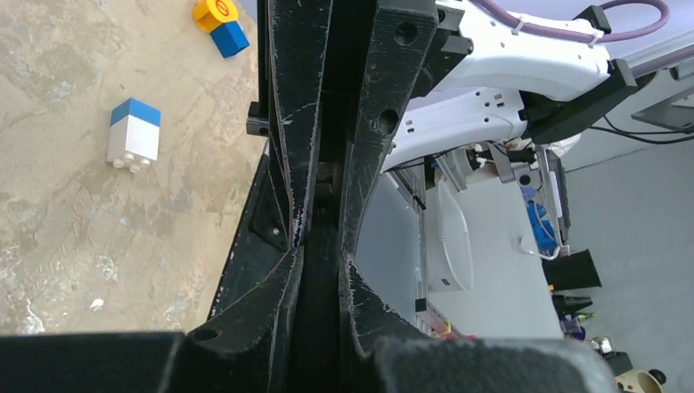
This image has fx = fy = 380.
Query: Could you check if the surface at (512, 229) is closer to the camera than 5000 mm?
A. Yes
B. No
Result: A.
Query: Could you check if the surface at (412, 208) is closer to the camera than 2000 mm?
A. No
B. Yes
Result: B.
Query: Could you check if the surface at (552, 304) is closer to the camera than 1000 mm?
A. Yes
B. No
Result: B.
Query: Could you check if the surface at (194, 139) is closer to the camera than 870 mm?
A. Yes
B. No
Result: A.
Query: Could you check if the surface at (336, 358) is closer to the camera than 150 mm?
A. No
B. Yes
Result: B.
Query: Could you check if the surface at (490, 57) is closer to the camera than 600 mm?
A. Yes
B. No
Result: A.
